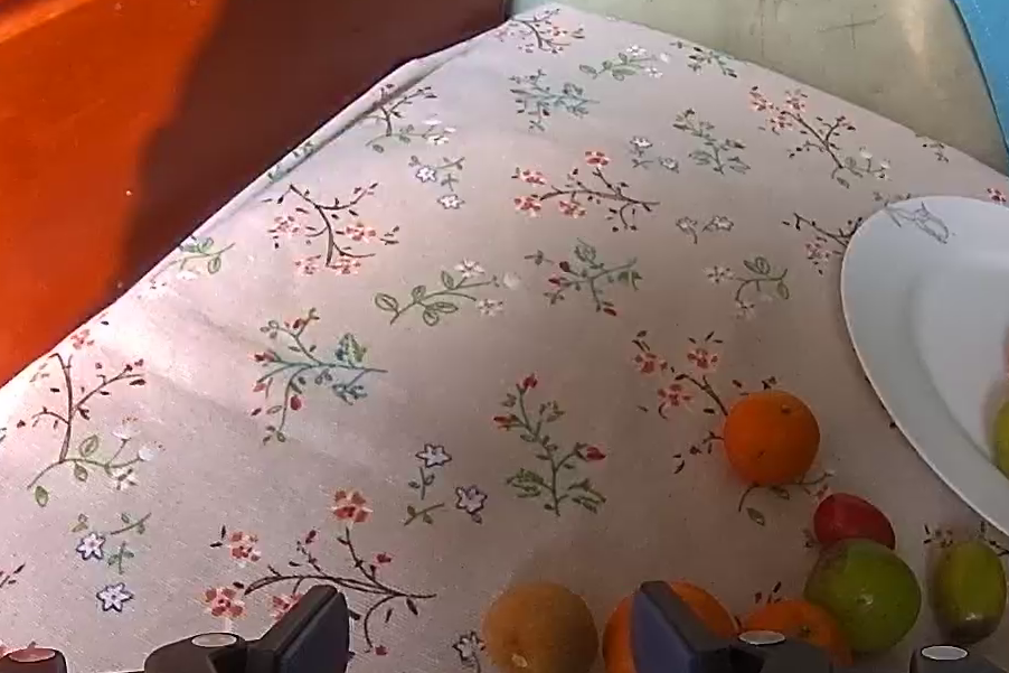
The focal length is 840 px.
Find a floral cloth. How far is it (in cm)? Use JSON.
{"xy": [454, 357], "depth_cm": 28.0}
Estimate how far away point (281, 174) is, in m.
0.35
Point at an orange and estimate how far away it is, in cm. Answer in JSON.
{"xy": [772, 432], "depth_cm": 24.2}
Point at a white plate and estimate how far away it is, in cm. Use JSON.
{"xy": [945, 281], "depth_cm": 32.0}
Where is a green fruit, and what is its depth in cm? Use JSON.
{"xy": [859, 579], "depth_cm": 20.6}
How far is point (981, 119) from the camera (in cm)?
38.2
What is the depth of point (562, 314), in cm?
29.9
